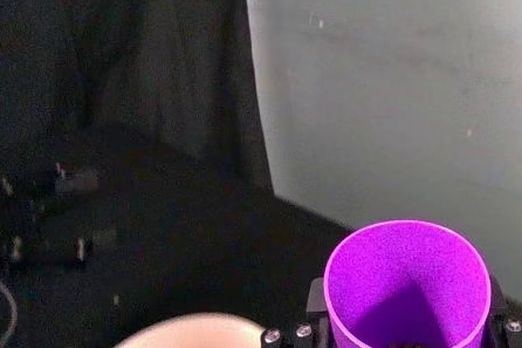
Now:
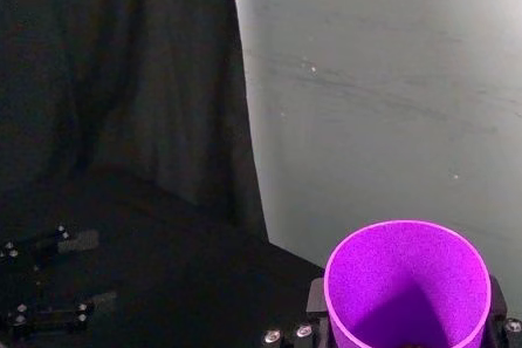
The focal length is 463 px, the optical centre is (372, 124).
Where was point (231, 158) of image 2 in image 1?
[237, 117]
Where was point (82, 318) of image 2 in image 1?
[80, 254]
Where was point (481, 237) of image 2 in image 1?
[494, 194]
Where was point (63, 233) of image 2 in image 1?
[60, 172]
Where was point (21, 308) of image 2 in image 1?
[17, 242]
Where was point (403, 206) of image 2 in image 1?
[413, 165]
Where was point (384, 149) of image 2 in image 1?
[394, 105]
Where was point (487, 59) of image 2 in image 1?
[503, 5]
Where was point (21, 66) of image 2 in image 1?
[19, 16]
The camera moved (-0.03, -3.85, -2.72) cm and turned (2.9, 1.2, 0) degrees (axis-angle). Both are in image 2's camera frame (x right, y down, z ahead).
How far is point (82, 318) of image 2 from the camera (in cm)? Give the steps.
Match in image 1: (80, 254)
Lens distortion: small
Corrected for the turn = (80, 254) rotated by (-2.9, -1.2, 0) degrees = (61, 282)
Shift in y = 282 − 318 = -36 px
Pixels from centre = 282 − 124 = 158 px
Depth = (focal length × move down − pixels from centre × move ahead) / shift = (463 × (-3.85) − 158 × (-2.72)) / (-36) = (-1782.55 − (-429.76)) / (-36) = -1352.79 / (-36) = 37.6 cm
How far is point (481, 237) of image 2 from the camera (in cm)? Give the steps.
Match in image 1: (494, 194)
Lens distortion: small
Corrected for the turn = (494, 194) rotated by (-2.9, -1.2, 0) degrees = (485, 218)
Shift in y = 218 − 237 = -19 px
Pixels from centre = 218 − 124 = 94 px
Depth = (focal length × move down − pixels from centre × move ahead) / shift = (463 × (-3.85) − 94 × (-2.72)) / (-19) = (-1782.55 − (-255.68)) / (-19) = -1526.87 / (-19) = 80.4 cm
